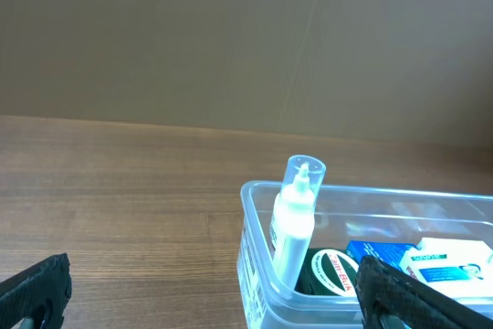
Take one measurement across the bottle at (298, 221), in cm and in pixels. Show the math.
Real size ≈ 3.4 cm
Opposite edges: (272, 216), (314, 225)
Size in the image = √((314 - 272)² + (225 - 216)²) = 43 px
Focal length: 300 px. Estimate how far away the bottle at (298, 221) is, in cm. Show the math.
Distance = focal length · real size / size in the image = 300 · 3.4 / 43 = 23.7 cm
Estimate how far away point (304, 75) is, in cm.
59.6
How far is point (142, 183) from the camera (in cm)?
42.7
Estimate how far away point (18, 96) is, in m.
0.546
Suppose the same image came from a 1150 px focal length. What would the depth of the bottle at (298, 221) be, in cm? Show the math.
Distance = focal length · real size / size in the image = 1150 · 3.4 / 43 = 90.9 cm
